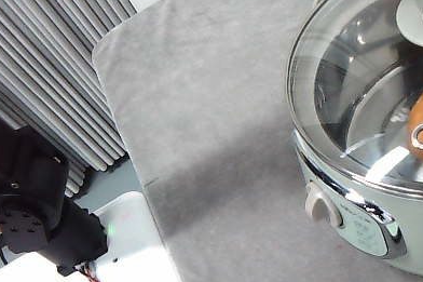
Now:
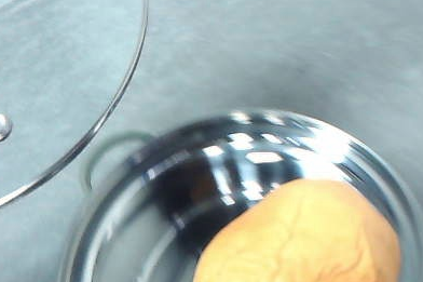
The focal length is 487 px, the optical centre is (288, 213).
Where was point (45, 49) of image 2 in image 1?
out of view
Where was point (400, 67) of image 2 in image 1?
out of view
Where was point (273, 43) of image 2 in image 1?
out of view
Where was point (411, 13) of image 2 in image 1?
out of view
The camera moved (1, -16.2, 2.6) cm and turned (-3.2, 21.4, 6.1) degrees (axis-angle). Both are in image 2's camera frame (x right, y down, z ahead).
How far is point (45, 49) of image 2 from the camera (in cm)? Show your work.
In image 1: out of view, so can't triangulate
Estimated depth ≈ 58.0 cm
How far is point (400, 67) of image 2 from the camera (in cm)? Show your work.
In image 1: out of view, so can't triangulate
Estimated depth ≈ 54.9 cm
